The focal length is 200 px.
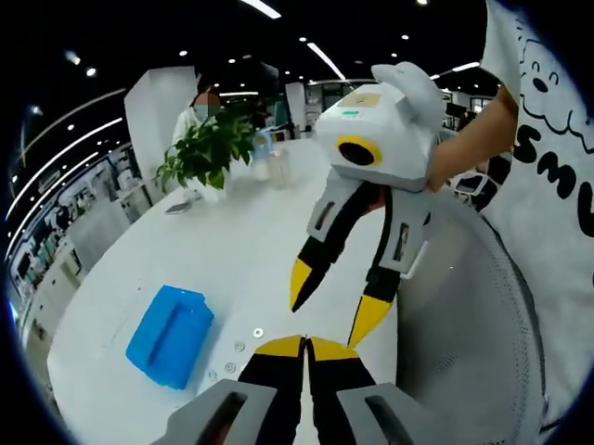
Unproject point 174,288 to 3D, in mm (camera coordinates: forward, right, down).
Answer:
(308, -258, 95)

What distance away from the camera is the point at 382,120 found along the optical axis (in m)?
0.081

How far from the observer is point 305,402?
187 millimetres

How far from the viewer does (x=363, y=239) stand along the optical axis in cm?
41.9

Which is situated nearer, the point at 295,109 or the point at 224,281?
the point at 224,281

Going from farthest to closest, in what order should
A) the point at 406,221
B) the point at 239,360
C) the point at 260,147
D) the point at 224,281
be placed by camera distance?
the point at 260,147 > the point at 224,281 > the point at 239,360 > the point at 406,221

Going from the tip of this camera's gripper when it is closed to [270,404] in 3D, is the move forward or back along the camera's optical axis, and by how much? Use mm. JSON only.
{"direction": "back", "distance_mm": 70}

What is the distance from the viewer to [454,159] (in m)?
0.155

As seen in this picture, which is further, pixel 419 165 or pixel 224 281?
pixel 224 281

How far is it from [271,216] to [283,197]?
4.48 inches

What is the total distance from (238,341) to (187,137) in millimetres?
682

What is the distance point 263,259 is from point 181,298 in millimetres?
199

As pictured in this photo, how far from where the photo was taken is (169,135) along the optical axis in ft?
6.991

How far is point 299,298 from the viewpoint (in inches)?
6.79

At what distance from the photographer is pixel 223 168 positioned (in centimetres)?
61.0

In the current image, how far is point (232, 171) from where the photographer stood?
3.346 ft

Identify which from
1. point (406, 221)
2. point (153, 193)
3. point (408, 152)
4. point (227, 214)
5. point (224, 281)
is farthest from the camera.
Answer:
point (153, 193)

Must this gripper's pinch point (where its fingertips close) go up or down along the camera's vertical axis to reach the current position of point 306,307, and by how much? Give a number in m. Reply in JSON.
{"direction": "down", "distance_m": 0.052}

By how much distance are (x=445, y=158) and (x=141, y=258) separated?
79.1 cm

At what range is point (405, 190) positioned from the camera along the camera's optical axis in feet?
0.413

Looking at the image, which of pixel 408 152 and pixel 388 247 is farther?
pixel 388 247

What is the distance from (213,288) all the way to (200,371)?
0.573 ft

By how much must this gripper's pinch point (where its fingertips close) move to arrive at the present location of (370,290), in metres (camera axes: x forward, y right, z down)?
(0.019, 0.042, -0.022)

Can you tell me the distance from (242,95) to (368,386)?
5.951 meters

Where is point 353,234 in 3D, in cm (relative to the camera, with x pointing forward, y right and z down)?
(44.0, 10.4, -1.3)

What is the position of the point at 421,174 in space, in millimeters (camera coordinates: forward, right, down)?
(98, 68, -39)

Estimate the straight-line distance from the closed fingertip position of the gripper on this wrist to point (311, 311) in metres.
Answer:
0.193
